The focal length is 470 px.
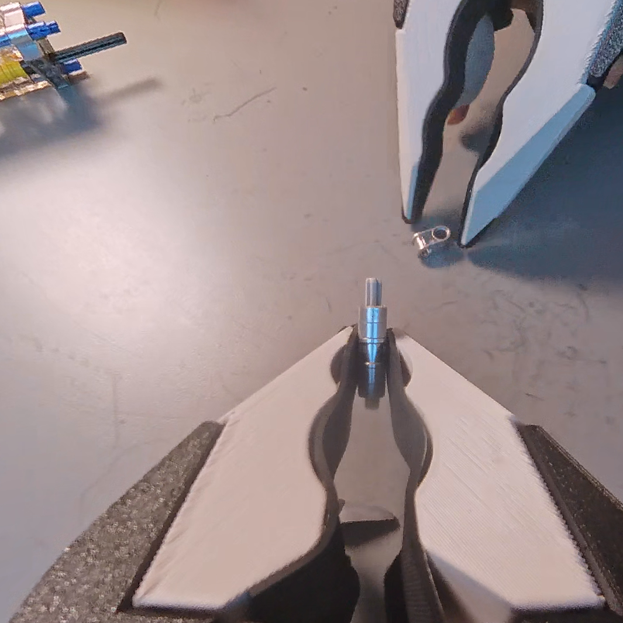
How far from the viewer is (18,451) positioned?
0.591 feet

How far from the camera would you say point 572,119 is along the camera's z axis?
0.157 meters

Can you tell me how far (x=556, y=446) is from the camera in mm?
83

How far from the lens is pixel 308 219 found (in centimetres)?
21.6

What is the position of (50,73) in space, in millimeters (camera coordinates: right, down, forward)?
(-121, -108, 269)

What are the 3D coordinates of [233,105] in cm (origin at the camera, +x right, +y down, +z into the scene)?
(-3.5, -9.7, 26.0)

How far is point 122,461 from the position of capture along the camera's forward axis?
0.171 metres

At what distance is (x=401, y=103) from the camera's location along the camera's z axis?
0.621 ft

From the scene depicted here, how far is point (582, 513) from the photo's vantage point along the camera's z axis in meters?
0.067

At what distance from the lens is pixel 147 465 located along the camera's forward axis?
0.169 meters

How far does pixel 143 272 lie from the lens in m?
0.214

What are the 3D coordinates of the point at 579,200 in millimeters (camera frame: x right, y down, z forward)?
(116, -46, 198)
